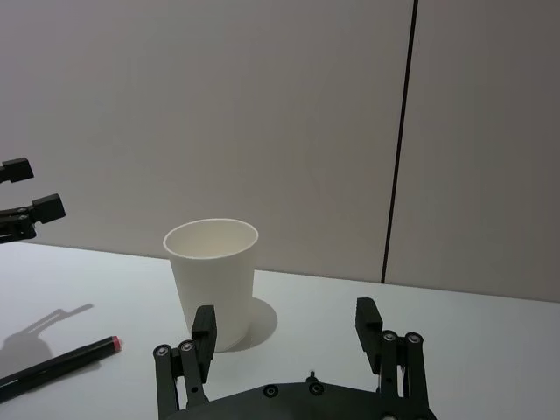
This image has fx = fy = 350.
Q: What's the distance to pixel (145, 206) from the camera position?
A: about 48.6 centimeters
Q: Tell me the distance from the viewpoint to pixel (49, 211).
A: about 26.4 centimeters
Q: How far off is pixel (279, 71) from whoever took this picture?
A: about 37.5 centimeters
Q: Camera-wise, pixel (491, 63) or pixel (63, 86), which is closer?
A: pixel (491, 63)
Q: I'd like the distance from the camera to pixel (83, 227).
A: about 52.4 centimeters
Q: How far off is pixel (85, 150) from whoever took this picture?
A: about 47.1 centimeters
